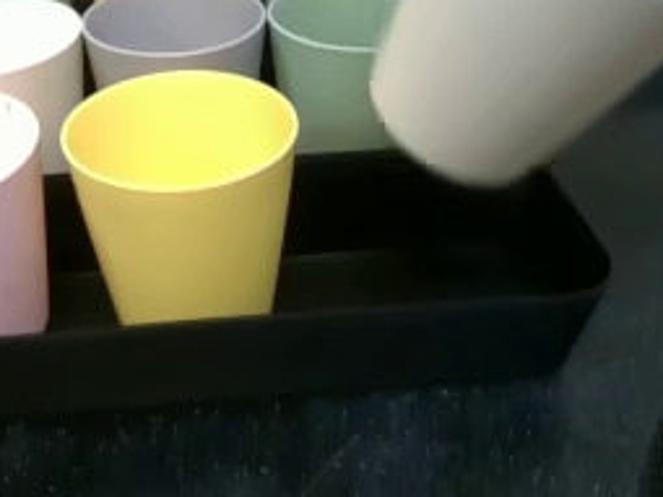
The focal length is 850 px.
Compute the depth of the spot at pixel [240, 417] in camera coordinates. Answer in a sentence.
The distance from the camera to the spot at pixel [240, 417] is 0.281 m.
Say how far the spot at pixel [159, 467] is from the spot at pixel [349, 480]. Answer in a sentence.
The spot at pixel [159, 467] and the spot at pixel [349, 480] are 0.058 m apart.
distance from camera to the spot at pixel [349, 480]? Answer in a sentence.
The camera is separated from the spot at pixel [349, 480] by 0.264 m.
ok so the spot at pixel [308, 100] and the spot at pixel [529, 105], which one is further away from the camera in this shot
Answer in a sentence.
From the camera's viewpoint, the farther of the spot at pixel [308, 100] and the spot at pixel [529, 105] is the spot at pixel [308, 100].
